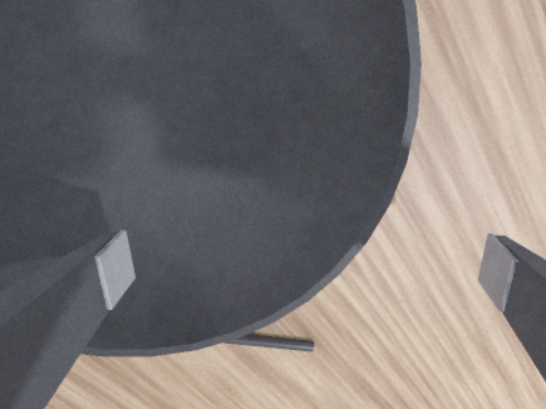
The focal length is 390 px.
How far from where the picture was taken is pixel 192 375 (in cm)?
17.5

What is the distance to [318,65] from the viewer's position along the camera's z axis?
0.118m

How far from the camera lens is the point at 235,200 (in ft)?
0.454

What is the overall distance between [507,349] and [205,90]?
0.186 meters

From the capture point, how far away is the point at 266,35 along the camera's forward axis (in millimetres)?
120

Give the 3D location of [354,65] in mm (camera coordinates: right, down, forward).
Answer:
(24, -40, 111)

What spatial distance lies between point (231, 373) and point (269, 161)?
10.1 cm

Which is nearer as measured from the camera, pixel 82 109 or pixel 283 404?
pixel 82 109

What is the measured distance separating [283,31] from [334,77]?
0.067 ft

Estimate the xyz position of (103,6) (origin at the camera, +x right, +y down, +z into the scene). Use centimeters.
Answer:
(-4.7, -5.5, 11.6)

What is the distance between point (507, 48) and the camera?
0.129m

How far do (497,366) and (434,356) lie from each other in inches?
1.50

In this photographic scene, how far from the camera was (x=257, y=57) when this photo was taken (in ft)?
0.402

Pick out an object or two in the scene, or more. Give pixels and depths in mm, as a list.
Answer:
- bowl (158, 107): 127 mm

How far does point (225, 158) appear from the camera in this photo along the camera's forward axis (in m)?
0.134

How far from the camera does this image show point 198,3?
11.7 cm
